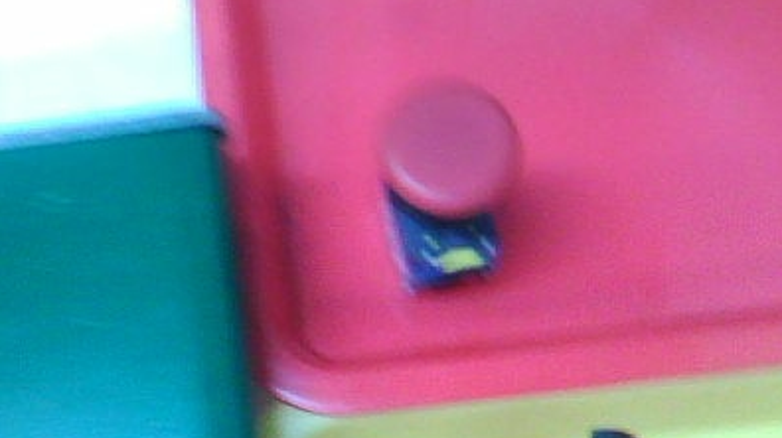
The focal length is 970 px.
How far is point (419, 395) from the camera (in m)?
0.294
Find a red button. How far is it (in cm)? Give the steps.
Pixel: (451, 143)
Opposite edges: (390, 119), (513, 181)
Size in pixels = √((513 − 390)² + (181 − 119)²) = 138 px
Physical size ≈ 3.8 cm
Distance = focal length × physical size / size in pixels = 970 × 3.8 / 138 = 26.7 cm
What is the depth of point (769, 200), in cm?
33.7
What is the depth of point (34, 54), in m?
0.377
